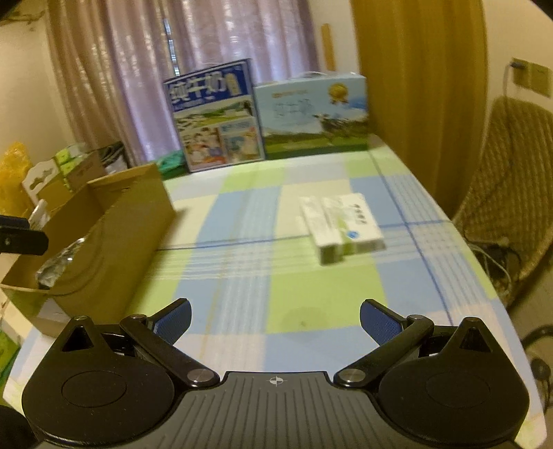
the open cardboard box located at (114,221) to the spot at (113,145) straight line - 158.8 cm
dist the spot at (226,70) to the spot at (66,161) - 127.0 cm
the spot at (226,70) range from camera - 51.1 cm
the open cardboard box located at (114,221) rearward offset from the spot at (220,367) - 7.3 cm
estimated depth of the spot at (113,145) - 147.4 cm
closer: the spot at (66,161) or the spot at (413,38) - the spot at (413,38)
